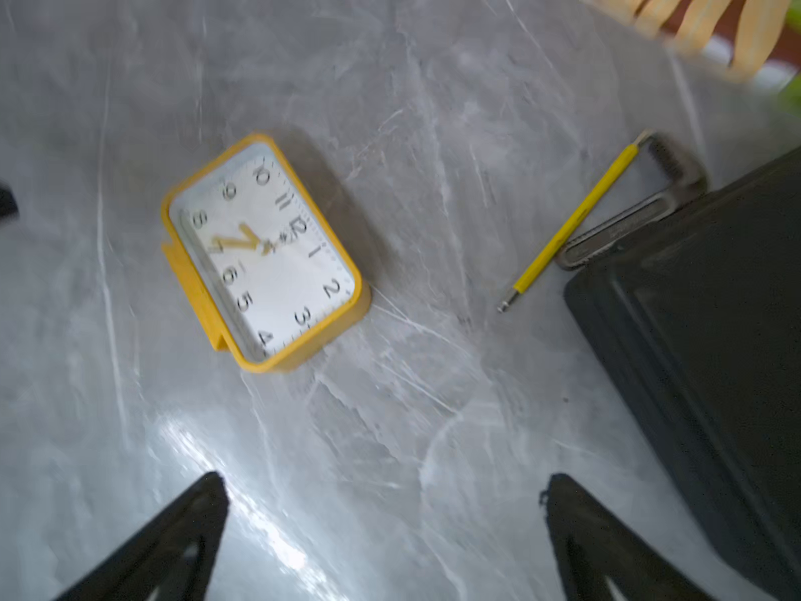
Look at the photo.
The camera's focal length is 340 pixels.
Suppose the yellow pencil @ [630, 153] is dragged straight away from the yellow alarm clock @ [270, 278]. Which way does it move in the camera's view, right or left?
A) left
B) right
B)
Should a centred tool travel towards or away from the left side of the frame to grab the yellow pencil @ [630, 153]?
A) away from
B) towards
A)
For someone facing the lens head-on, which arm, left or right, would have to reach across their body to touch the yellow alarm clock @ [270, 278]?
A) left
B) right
A)
